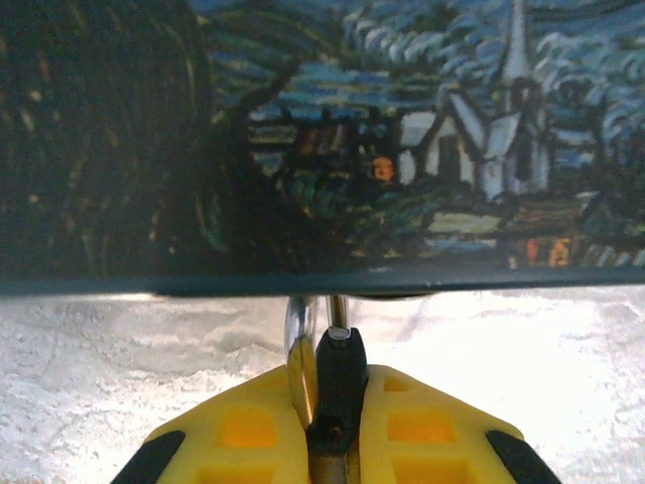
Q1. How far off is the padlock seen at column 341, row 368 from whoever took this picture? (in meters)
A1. 0.079 m

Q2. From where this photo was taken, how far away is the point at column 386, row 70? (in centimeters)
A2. 4.2 cm

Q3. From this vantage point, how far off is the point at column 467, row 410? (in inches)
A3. 2.7 in

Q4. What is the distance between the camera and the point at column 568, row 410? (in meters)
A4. 0.132 m

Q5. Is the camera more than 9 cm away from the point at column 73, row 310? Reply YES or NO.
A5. YES

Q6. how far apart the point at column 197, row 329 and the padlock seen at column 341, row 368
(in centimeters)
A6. 6.1 cm

